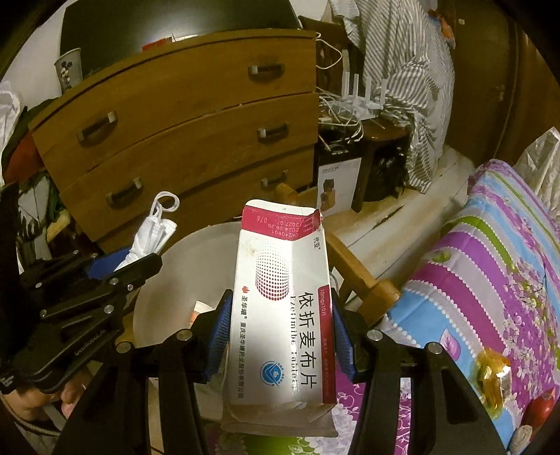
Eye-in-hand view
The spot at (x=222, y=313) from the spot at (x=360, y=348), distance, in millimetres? about 62 mm
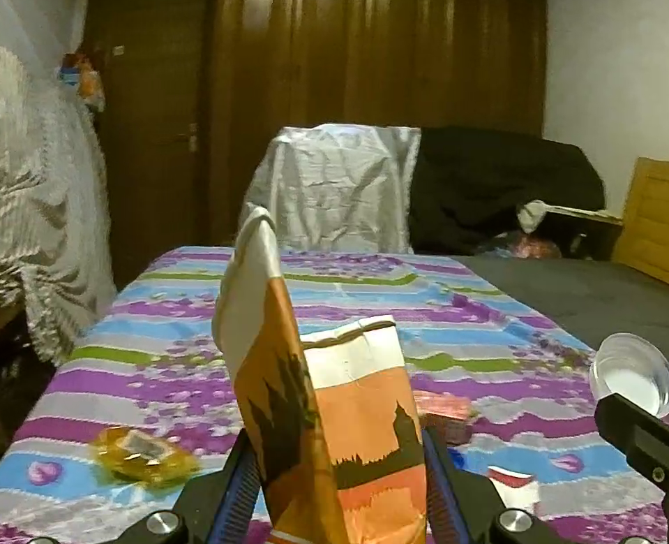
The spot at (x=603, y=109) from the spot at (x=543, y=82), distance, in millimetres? about 579 mm
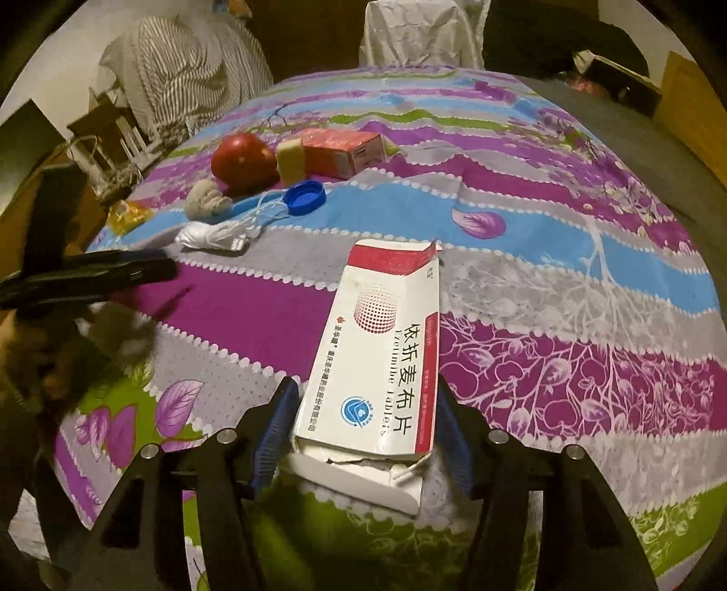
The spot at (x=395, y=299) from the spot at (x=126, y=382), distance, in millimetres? about 200 mm
